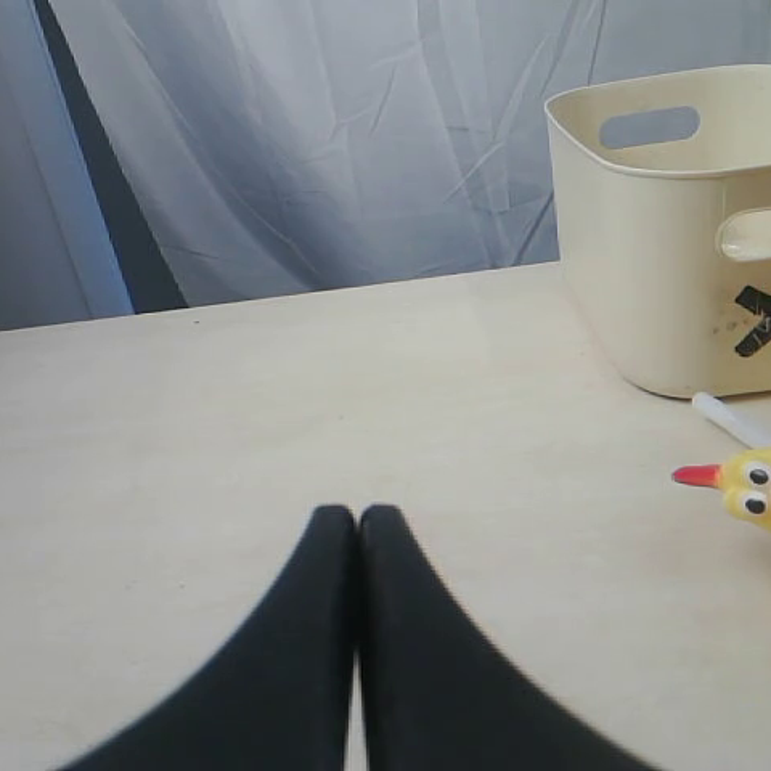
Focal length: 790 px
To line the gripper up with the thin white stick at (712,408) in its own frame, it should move 20.4 centimeters right and 11.9 centimeters down.
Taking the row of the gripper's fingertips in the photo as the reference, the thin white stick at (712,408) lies above it.
